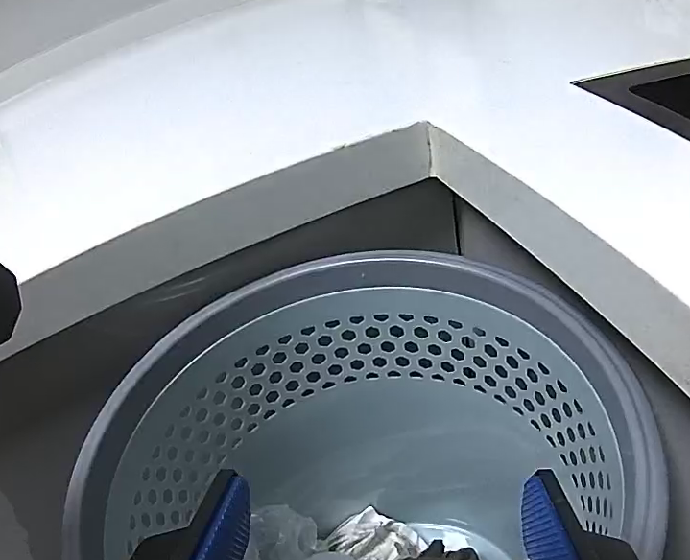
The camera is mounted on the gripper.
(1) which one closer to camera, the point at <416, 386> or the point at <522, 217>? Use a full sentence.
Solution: Checking the point at <416, 386> against the point at <522, 217>, the one with less depth is the point at <522, 217>.
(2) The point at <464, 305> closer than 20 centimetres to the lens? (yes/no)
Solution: No.
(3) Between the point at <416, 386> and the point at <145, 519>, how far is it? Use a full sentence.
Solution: The real-world distance between the point at <145, 519> and the point at <416, 386> is approximately 18.5 centimetres.
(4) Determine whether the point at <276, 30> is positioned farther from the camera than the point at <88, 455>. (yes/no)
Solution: Yes.
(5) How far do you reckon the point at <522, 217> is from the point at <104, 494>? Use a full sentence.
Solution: In the real scene, the point at <522, 217> and the point at <104, 494> are separated by 23.8 centimetres, point to point.
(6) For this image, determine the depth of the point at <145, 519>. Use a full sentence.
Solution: In this image, the depth of the point at <145, 519> is roughly 28.3 centimetres.
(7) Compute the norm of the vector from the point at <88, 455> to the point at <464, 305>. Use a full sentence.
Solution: A string stretched from the point at <88, 455> to the point at <464, 305> would measure 21.1 centimetres.
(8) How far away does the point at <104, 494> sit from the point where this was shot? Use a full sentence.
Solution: The point at <104, 494> sits 25.9 centimetres from the camera.
